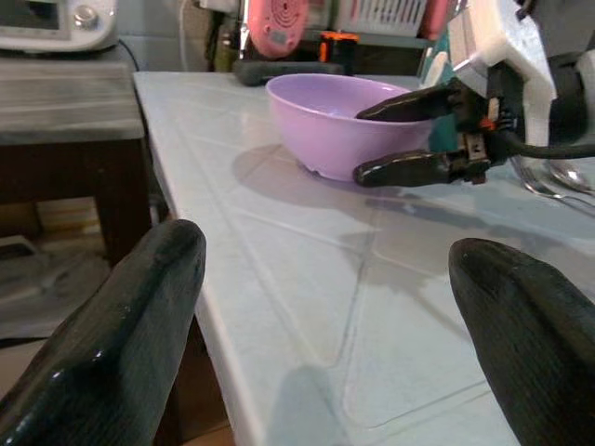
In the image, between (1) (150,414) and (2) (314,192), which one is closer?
(1) (150,414)

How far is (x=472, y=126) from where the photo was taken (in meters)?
0.207

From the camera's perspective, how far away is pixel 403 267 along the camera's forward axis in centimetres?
22.1

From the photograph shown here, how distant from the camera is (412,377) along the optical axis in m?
0.154

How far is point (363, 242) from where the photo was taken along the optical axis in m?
0.241

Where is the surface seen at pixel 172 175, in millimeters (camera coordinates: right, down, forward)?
(-107, -39, 313)

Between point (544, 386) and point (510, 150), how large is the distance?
161 mm

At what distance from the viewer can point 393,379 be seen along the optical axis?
0.152 metres

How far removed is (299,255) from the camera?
0.224m

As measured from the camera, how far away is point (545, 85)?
18.6 cm

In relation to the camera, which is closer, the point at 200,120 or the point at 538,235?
the point at 538,235

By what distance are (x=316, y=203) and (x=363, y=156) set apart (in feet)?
0.163

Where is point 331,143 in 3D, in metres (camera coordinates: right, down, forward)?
(0.022, -0.059, 0.280)

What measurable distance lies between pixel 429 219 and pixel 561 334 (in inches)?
8.63

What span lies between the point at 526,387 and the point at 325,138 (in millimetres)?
232

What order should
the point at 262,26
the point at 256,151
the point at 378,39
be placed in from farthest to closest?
the point at 378,39 → the point at 262,26 → the point at 256,151

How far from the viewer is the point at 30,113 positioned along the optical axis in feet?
1.336

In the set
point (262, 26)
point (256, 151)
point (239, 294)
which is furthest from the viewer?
point (262, 26)

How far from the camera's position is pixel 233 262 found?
21.4 cm

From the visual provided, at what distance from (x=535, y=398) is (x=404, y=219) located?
0.688 ft

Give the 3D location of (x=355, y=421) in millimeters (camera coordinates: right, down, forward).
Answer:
(19, 71, 134)

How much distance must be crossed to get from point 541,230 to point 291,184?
0.630 ft

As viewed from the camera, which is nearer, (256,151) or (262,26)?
(256,151)
